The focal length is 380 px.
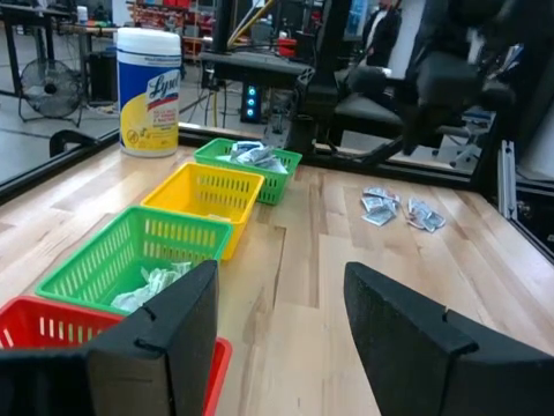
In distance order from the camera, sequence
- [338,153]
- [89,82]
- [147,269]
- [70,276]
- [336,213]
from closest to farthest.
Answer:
1. [70,276]
2. [147,269]
3. [336,213]
4. [338,153]
5. [89,82]

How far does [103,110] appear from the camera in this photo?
128.56 inches

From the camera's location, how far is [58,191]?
53.0 centimetres

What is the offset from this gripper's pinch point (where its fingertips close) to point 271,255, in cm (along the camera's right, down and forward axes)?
(-1.0, 3.9, 35.5)

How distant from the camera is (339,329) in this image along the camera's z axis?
1.212 ft

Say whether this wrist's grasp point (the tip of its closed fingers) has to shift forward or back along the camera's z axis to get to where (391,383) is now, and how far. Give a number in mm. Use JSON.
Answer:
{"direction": "back", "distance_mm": 29}

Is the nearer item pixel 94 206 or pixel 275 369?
pixel 275 369

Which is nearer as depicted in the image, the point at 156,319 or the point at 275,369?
the point at 156,319

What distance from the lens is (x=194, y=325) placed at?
75 mm

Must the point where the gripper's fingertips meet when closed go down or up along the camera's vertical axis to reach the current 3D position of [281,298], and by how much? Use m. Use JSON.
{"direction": "down", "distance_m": 0.076}

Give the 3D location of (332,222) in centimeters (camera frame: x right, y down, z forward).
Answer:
(8.2, 2.2, 56.6)

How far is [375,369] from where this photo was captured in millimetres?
88

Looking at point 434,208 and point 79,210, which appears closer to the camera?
point 79,210

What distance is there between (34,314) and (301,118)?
573 mm

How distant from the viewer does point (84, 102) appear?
3.209 m

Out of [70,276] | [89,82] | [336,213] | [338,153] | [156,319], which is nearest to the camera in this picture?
[156,319]

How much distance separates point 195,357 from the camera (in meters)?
0.077

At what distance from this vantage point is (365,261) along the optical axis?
19.05 inches

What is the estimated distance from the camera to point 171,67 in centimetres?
66.4

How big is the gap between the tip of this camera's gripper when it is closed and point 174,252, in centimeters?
31.0

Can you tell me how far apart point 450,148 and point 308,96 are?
38.7 cm

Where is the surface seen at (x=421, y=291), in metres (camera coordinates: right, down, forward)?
(0.167, 0.097, 0.445)

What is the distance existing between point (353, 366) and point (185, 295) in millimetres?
292

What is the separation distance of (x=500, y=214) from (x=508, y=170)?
9.2 centimetres

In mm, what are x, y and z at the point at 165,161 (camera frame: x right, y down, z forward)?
(-211, -88, 692)

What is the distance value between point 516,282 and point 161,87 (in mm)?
629

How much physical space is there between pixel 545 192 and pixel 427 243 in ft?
1.268
